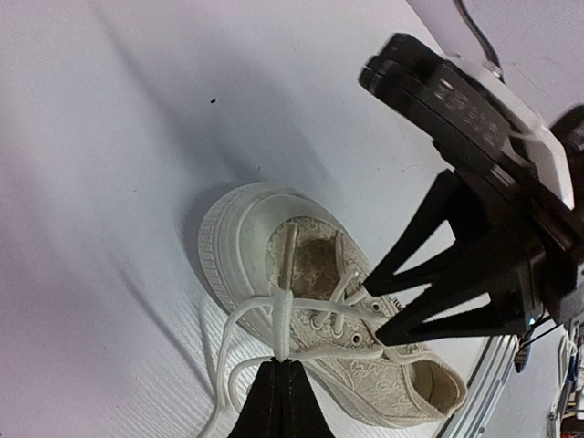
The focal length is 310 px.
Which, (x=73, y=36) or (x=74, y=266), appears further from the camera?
(x=73, y=36)

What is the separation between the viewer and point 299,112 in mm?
274

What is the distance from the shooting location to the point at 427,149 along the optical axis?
0.365m

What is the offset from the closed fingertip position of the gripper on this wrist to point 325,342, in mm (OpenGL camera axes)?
(25, -28, -85)

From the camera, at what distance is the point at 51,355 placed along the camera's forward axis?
5.62 inches

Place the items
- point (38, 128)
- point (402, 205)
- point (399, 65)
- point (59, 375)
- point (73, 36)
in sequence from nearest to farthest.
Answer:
1. point (399, 65)
2. point (59, 375)
3. point (38, 128)
4. point (73, 36)
5. point (402, 205)

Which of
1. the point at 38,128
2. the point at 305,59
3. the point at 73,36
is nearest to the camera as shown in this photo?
the point at 38,128

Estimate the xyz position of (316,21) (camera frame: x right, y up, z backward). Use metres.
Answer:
(0.038, 0.226, -0.318)

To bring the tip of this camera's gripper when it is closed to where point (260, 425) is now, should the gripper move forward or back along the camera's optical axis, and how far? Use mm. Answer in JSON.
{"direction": "back", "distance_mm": 35}

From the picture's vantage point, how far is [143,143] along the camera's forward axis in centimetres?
20.1

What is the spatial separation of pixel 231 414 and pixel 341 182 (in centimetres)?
21.5

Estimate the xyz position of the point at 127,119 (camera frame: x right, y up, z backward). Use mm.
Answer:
(-113, 67, -198)

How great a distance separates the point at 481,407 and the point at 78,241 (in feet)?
1.650

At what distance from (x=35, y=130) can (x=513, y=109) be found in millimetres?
261

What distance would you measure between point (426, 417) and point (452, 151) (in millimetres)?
203

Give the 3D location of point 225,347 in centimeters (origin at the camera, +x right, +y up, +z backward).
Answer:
(-4.0, -9.3, -19.9)

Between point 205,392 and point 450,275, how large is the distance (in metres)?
0.172

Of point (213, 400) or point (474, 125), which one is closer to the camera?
point (474, 125)

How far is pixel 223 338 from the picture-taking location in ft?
0.653

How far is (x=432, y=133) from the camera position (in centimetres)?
8.5

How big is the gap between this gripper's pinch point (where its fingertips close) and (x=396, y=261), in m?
0.093

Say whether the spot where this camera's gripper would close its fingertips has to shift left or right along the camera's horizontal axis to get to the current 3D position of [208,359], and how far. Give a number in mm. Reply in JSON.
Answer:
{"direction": "left", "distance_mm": 52}

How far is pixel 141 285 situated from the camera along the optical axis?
0.183 meters

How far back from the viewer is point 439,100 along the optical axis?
0.257ft

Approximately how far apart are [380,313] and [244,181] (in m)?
0.138

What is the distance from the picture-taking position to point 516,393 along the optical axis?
388 millimetres

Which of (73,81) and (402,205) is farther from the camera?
(402,205)
